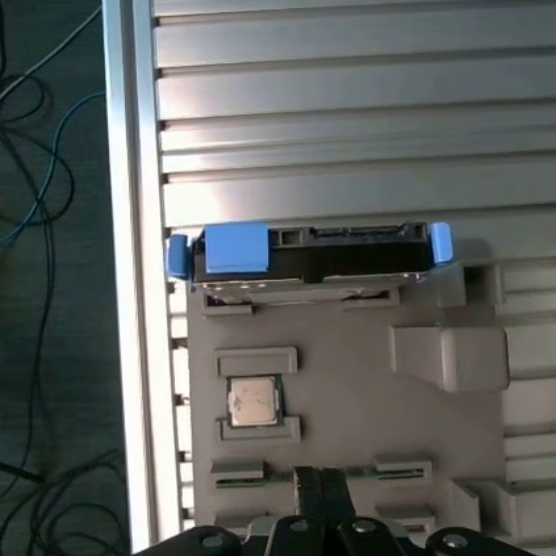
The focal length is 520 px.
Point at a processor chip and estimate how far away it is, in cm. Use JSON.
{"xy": [253, 396], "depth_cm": 35.3}
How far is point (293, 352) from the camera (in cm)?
35.3
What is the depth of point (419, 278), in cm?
23.2
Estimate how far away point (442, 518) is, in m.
0.36
